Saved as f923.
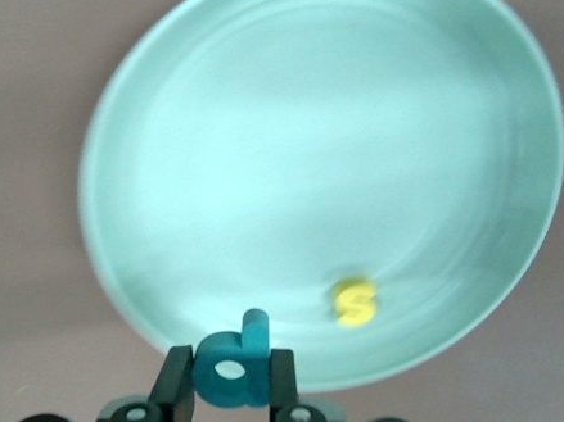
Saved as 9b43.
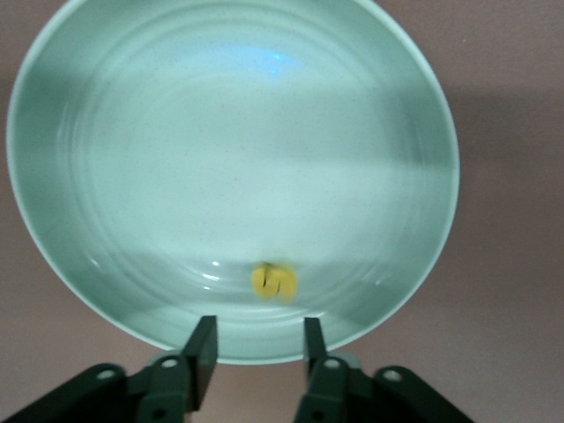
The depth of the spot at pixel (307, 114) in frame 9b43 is 16 cm.
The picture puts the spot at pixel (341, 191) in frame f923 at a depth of 23 cm.
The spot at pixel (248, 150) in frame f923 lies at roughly 21 cm from the camera.
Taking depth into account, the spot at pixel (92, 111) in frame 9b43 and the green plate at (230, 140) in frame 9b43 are 6 cm apart.
